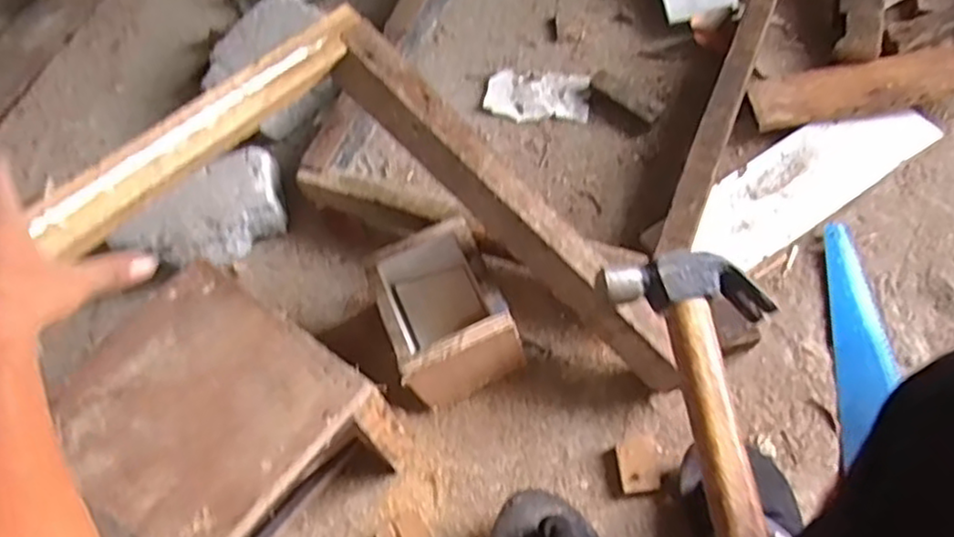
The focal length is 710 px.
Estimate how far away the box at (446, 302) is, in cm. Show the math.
Endpoints: (406, 237), (475, 393)
True span: about 19.2 cm
Span in the image = sqrt((475 - 406)^2 + (393 - 237)^2) = 171 px
Depth = focal length * true span / span in the image = 710 * 19.2 / 171 = 79.7 cm
